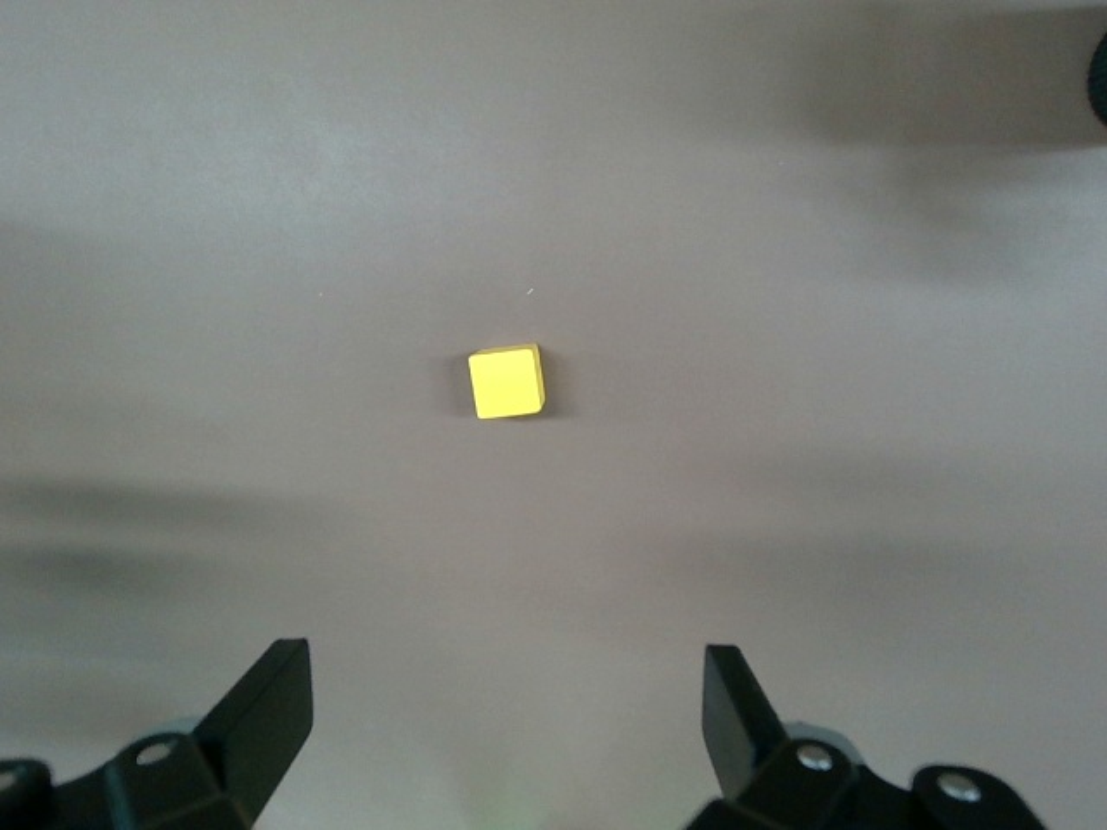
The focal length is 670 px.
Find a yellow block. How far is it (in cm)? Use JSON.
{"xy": [509, 388], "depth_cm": 50.7}
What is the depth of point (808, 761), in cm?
10.4
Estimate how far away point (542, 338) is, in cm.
55.0
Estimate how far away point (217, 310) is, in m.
0.558
